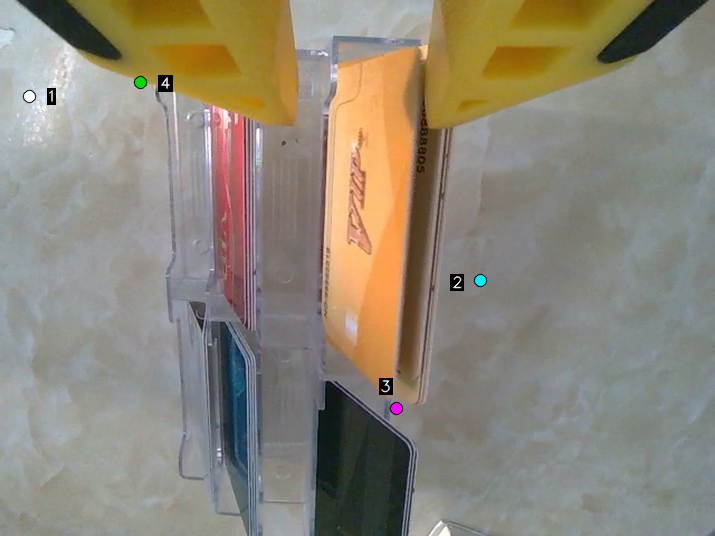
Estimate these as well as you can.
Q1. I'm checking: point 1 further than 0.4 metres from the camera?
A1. no

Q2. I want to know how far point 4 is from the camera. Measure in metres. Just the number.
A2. 0.203

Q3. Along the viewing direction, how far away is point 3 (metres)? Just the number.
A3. 0.252

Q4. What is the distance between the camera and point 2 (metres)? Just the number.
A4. 0.234

